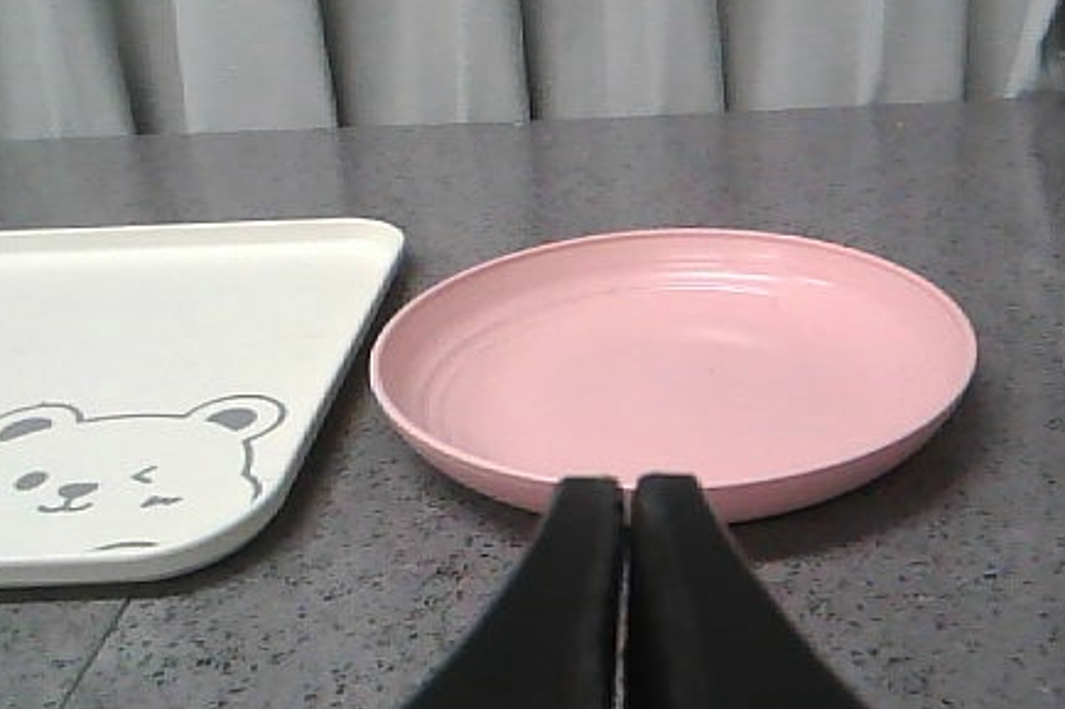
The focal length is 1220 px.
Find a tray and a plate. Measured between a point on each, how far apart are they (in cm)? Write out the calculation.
Tray: at (82, 403), depth: about 43.0 cm
Plate: at (774, 366), depth: about 42.8 cm
Gap in the image plane: about 24.3 cm
Depth gap = 43.0 - 42.8 = 0.2 cm
Distance = sqrt(gap in the image plane^2 + depth gap^2) = sqrt(24.3^2 + 0.2^2) = 24.3 cm
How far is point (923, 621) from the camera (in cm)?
30.8
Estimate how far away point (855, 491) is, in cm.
36.2
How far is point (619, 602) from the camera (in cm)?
9.6
